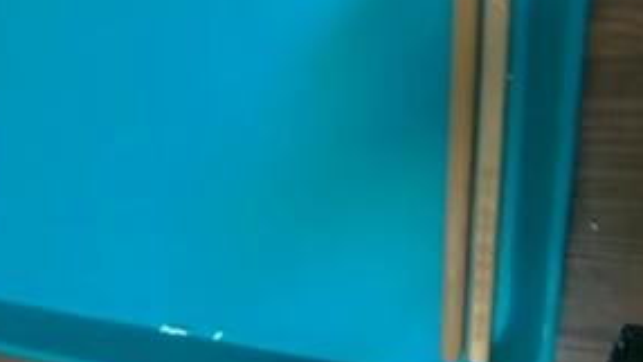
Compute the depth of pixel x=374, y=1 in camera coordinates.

8.7 inches

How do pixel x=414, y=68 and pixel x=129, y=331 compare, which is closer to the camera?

pixel x=414, y=68

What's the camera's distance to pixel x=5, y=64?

10.4 inches

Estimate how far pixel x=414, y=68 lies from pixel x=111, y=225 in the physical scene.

5.3 inches

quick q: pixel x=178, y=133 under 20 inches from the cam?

yes

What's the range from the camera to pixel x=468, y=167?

9.2 inches

